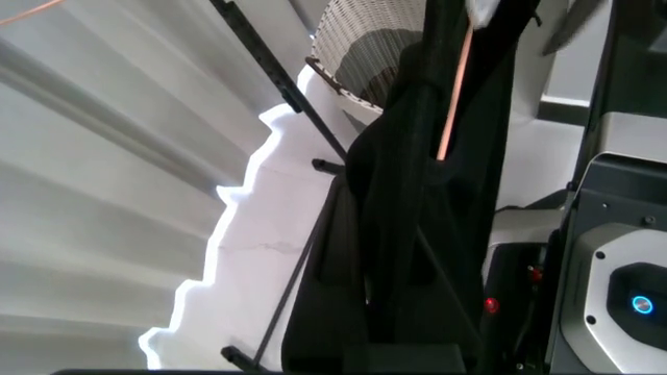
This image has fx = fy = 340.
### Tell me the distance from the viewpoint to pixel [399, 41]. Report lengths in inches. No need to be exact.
40 in

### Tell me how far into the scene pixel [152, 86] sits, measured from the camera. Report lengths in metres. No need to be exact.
0.91 m

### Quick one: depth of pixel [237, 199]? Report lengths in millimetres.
1299 mm

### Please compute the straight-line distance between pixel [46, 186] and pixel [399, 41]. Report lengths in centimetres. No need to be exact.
101 cm

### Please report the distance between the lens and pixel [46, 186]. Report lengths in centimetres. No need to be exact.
79 cm

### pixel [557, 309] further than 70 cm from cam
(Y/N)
N

